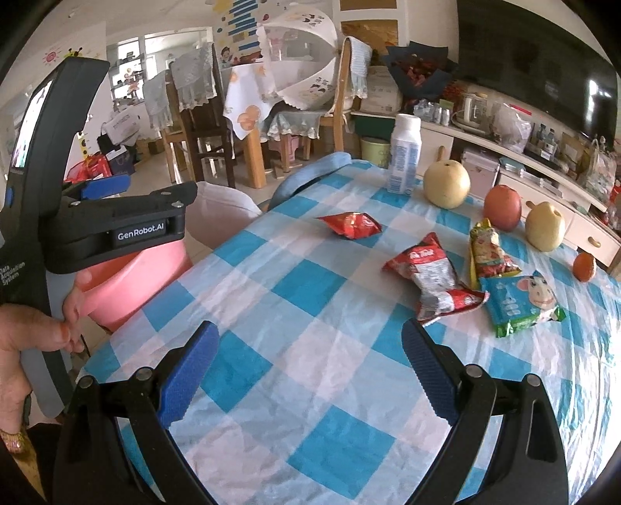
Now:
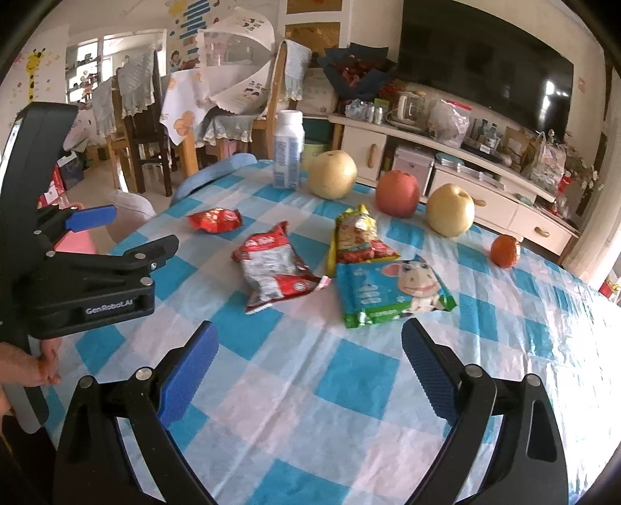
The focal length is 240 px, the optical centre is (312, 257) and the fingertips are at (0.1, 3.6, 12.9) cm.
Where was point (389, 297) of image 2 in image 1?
[525, 309]
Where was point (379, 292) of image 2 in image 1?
[517, 304]
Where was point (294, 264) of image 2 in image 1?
[453, 278]
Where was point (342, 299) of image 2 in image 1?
[490, 311]
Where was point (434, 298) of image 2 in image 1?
[552, 310]
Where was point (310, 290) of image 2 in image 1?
[476, 304]
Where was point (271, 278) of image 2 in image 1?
[446, 293]
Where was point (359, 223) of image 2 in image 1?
[493, 238]
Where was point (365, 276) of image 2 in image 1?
[506, 290]
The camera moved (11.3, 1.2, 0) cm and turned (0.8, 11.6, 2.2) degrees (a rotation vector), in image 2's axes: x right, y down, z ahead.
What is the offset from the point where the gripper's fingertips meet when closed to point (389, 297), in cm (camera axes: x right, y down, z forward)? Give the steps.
Same point in image 1: (525, 309)
Lens distortion: too large to triangulate
Estimated depth ≈ 20.7 cm
Right of the camera ≈ 7.0 cm
Down from the camera ≈ 3.6 cm
From the fingertips = (right, down, depth) - fingertips = (7.0, 3.6, 20.7) - (0.1, 3.6, 12.9) = (6.9, 0.0, 7.8) cm
If I closed now, would that point be between the fingertips? no
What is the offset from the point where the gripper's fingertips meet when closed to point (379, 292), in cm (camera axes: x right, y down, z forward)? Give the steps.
Same point in image 1: (517, 304)
Lens distortion: too large to triangulate
Estimated depth ≈ 21.3 cm
Right of the camera ≈ 6.1 cm
Down from the camera ≈ 3.2 cm
From the fingertips = (right, down, depth) - fingertips = (6.1, 3.2, 21.3) - (0.1, 3.6, 12.9) = (6.0, -0.4, 8.4) cm
If I closed now, would that point be between the fingertips? no
